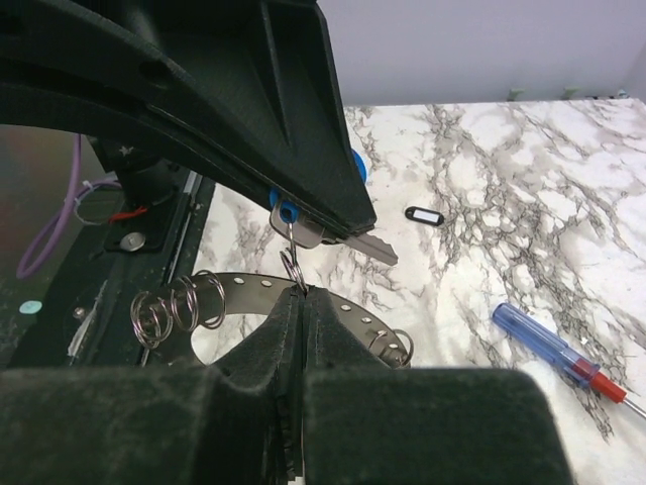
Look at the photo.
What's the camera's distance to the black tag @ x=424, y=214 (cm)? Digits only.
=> 49.5
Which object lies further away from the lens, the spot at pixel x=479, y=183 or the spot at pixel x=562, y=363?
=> spot at pixel x=479, y=183
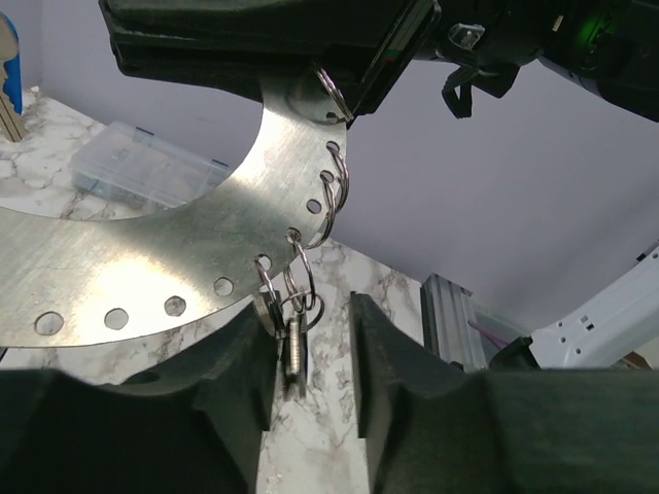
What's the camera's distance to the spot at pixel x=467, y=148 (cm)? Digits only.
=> 62.7
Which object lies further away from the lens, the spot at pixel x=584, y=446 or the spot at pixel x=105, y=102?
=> spot at pixel x=105, y=102
